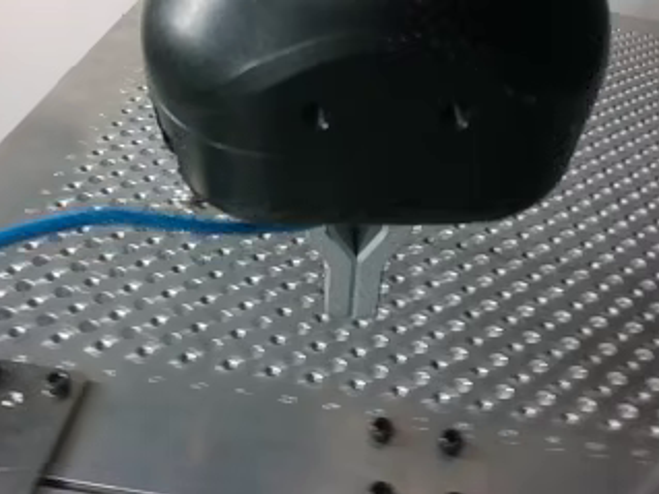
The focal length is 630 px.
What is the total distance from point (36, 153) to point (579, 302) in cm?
34.7

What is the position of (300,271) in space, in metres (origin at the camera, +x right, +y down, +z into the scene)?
(-0.016, 0.014, 0.348)

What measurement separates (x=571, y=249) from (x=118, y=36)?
1.391 feet

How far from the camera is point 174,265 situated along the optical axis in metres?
0.338

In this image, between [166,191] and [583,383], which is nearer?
[583,383]

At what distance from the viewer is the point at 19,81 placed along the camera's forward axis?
4.776 feet

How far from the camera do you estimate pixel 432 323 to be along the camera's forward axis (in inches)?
13.04

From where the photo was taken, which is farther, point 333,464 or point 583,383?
point 583,383

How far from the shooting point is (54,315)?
0.299 meters

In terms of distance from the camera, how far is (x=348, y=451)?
26.3cm

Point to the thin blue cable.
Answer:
(67, 224)

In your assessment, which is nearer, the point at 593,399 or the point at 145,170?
the point at 593,399

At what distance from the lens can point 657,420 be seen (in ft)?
0.991

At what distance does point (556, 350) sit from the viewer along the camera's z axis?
329 millimetres

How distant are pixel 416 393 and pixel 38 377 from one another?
0.168m

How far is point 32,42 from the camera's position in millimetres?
1392

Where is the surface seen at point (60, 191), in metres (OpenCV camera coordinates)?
(-0.163, -0.034, 0.376)

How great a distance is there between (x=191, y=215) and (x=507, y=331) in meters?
0.188
